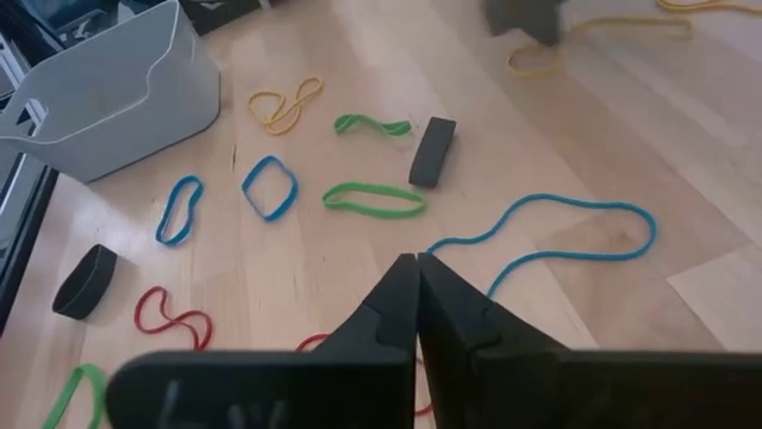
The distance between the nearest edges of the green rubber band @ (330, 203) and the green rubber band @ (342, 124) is 5.0 cm.
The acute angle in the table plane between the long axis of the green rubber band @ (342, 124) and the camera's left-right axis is 19 deg.
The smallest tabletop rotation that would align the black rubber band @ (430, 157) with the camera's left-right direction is 67 deg.
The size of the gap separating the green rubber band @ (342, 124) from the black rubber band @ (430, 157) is 2.4 cm.
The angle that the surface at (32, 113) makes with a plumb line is 4 deg.
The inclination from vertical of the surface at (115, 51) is 2 deg.
